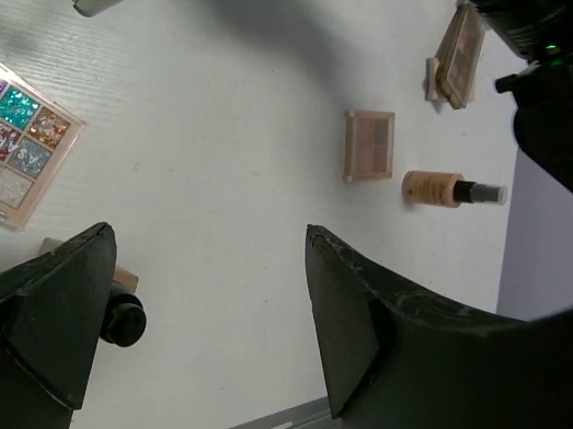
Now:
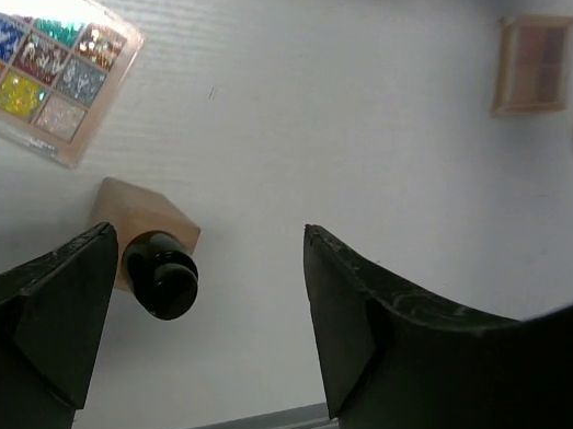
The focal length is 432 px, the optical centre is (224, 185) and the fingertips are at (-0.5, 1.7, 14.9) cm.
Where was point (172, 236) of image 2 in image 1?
[119, 283]
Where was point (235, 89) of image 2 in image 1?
[154, 163]
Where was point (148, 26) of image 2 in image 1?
[86, 113]
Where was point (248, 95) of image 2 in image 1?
[164, 168]
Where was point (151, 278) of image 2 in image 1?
[110, 316]
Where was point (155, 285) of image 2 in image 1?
[113, 320]
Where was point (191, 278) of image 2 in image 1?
[141, 313]
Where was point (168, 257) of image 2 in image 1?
[120, 299]
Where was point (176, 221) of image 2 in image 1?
[120, 272]
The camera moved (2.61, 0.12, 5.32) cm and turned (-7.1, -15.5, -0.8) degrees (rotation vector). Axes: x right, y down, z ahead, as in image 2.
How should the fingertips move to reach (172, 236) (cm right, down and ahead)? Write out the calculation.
Same point in image 1: (119, 283)
Lens distortion: small
Corrected for the turn = (119, 283) rotated by (7.1, 15.5, 0.8) degrees = (238, 225)
Parallax in x = 238 - 172 = 66 px
Pixels from centre = 238 - 224 = 14 px
Depth = (focal length × move right - pixels from centre × move ahead) / parallax = (432 × 2.61 - 14 × 5.32) / 66 = (1127.52 - 74.48) / 66 = 1053.04 / 66 = 16.0 cm
Right of the camera = (x - centre x) × depth / focal length = (172 - 224) × 16.0 / 432 = -1.9 cm
Down from the camera = (y - centre y) × depth / focal length = (236 - 185) × 16.0 / 432 = 1.9 cm
From the fingertips = (right, down, depth) - fingertips = (-1.9, 1.9, 16.0) - (-0.5, 1.7, 14.9) = (-1.4, 0.2, 1.1) cm
Would the fingertips close on that exact spot? maybe
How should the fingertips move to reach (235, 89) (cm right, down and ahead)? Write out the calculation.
Same point in image 1: (154, 163)
Lens distortion: small
Corrected for the turn = (154, 163) rotated by (7.1, 15.5, 0.8) degrees = (272, 109)
Parallax in x = 272 - 235 = 37 px
Pixels from centre = 272 - 224 = 48 px
Depth = (focal length × move right - pixels from centre × move ahead) / parallax = (432 × 2.61 - 48 × 5.32) / 37 = (1127.52 - 255.36) / 37 = 872.16 / 37 = 23.6 cm
Right of the camera = (x - centre x) × depth / focal length = (235 - 224) × 23.6 / 432 = 0.6 cm
Down from the camera = (y - centre y) × depth / focal length = (89 - 185) × 23.6 / 432 = -5.2 cm
From the fingertips = (right, down, depth) - fingertips = (0.6, -5.2, 23.6) - (-0.5, 1.7, 14.9) = (1.1, -6.9, 8.7) cm
Would the fingertips close on that exact spot? no
